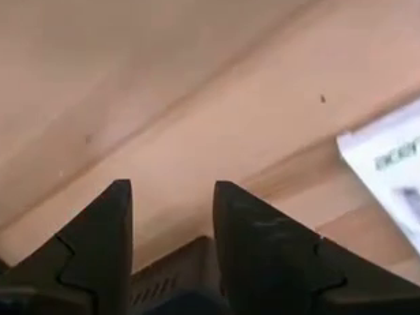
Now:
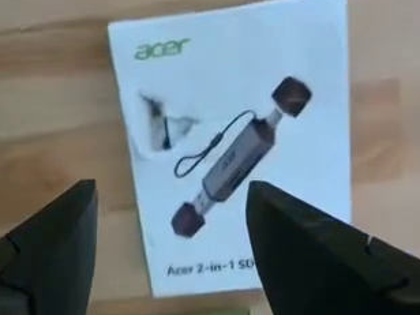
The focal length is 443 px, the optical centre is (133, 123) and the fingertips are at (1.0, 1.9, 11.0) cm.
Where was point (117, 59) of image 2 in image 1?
[361, 173]
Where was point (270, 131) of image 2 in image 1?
out of view
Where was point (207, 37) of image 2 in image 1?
out of view
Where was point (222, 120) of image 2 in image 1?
out of view
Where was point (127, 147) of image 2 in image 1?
[398, 229]
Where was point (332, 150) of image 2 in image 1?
out of view
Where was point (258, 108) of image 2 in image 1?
out of view
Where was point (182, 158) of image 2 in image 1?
out of view
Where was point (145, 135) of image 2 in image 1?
[410, 216]
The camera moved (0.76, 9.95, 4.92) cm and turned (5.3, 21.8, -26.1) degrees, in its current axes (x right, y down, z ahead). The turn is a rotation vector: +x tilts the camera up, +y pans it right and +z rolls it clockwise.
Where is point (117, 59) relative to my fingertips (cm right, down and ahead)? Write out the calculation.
Same point in image 1: (361, 173)
Lens distortion: small
Corrected for the turn = (361, 173) rotated by (-5.3, -21.8, 26.1) degrees = (134, 260)
Disparity in y = 260 − 59 = 201 px
Pixels from centre = 260 − 123 = 137 px
Depth = (focal length × move down − pixels from centre × move ahead) / disparity = (443 × 9.95 − 137 × 4.92) / 201 = (4407.85 − 674.04) / 201 = 3733.81 / 201 = 18.6 cm
Right of the camera = (x − centre x) × depth / focal length = (117 − 133) × 18.6 / 443 = -0.7 cm
Down from the camera = (y − centre y) × depth / focal length = (59 − 123) × 18.6 / 443 = -2.7 cm
From the fingertips = (right, down, depth) − fingertips = (-0.7, -2.7, 18.6) − (1.0, 1.9, 11.0) = (-1.7, -4.6, 7.6) cm
Would closing now pinch that exact spot? no
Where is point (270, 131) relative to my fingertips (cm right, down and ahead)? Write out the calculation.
Same point in image 1: out of view, so can't triangulate
Estimated depth ≈ 19.4 cm
Right of the camera = (x − centre x) × depth / focal length = (270 − 133) × 19.4 / 443 = 6.0 cm
Down from the camera = (y − centre y) × depth / focal length = (131 − 123) × 19.4 / 443 = 0.4 cm
From the fingertips = (right, down, depth) − fingertips = (6.0, 0.4, 19.4) − (1.0, 1.9, 11.0) = (5.0, -1.5, 8.4) cm
Would closing now pinch that exact spot? no
